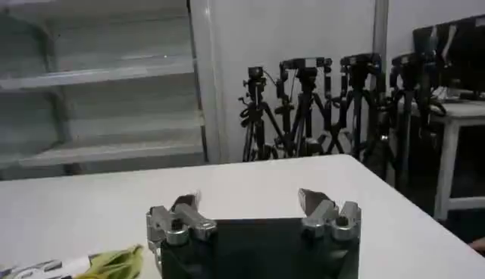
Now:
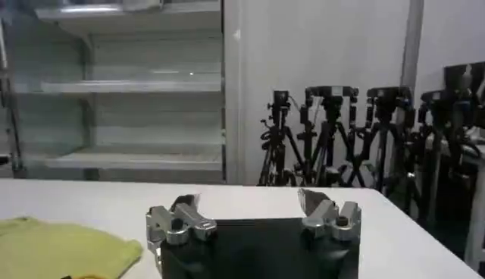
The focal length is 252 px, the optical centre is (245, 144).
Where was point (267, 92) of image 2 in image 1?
[242, 70]
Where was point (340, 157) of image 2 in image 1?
[318, 127]
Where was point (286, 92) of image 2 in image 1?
[260, 68]
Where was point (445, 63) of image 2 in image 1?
[415, 25]
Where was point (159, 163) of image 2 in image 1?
[140, 151]
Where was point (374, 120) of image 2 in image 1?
[349, 88]
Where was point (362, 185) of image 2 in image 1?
[341, 152]
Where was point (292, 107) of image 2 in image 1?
[268, 82]
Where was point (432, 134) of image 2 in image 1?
[403, 97]
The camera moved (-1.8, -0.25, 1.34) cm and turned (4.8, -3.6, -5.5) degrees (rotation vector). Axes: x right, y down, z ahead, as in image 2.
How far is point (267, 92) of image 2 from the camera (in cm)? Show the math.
In image 1: (242, 70)
Lens distortion: small
Corrected for the turn = (242, 70) rotated by (-4.8, 3.6, 5.5) degrees = (264, 93)
Parallax in x = 264 - 267 = -3 px, too small to triangulate
Depth by eye ≈ 164.6 cm
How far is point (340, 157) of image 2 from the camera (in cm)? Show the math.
In image 1: (318, 127)
Lens distortion: small
Corrected for the turn = (318, 127) rotated by (-4.8, 3.6, 5.5) degrees = (336, 156)
Parallax in x = 336 - 340 = -4 px, too small to triangulate
Depth by eye ≈ 151.6 cm
